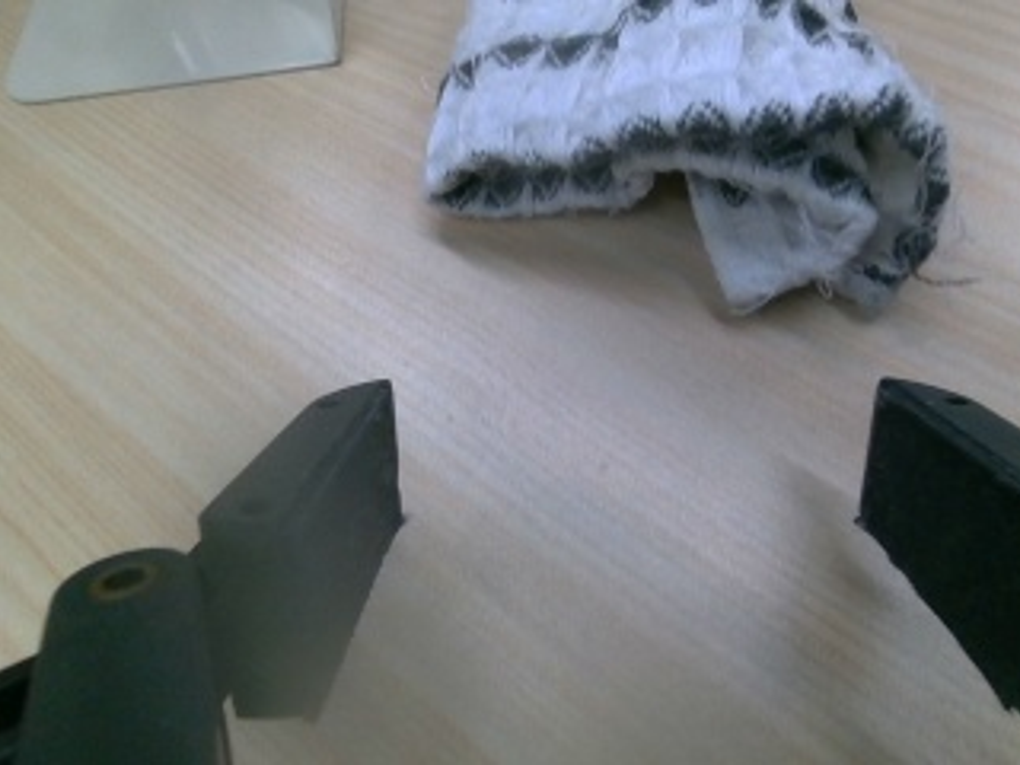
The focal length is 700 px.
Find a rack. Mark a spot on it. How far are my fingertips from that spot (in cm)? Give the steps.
Where the fingertips would meet: pixel (624, 422), depth ≈ 11.2 cm
Rack: pixel (170, 43), depth ≈ 17.8 cm
Forward = object depth - fingertip depth = 17.8 - 11.2 = 6.6 cm
Right of the fingertips ≈ -11.2 cm
Down from the fingertips ≈ -9.4 cm
Total distance = sqrt(forward^2 + right^2 + down^2) = sqrt(6.6^2 + (-11.2)^2 + (-9.4)^2) = 16.0 cm
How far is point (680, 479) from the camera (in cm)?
12.1
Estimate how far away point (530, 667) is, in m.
0.108
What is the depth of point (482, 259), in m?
0.144
